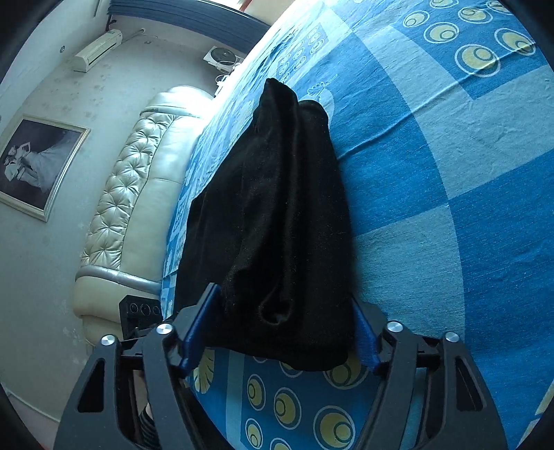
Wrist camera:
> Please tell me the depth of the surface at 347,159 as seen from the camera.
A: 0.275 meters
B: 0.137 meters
B
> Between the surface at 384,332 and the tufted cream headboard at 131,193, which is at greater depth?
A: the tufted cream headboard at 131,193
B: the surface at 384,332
A
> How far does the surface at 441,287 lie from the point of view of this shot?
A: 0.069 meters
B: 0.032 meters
A
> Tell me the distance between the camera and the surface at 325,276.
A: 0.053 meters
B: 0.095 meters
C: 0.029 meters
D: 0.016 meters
B
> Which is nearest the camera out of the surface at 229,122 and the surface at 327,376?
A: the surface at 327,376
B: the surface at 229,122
A
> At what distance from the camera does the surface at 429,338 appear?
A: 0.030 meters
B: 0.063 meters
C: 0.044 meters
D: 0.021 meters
B
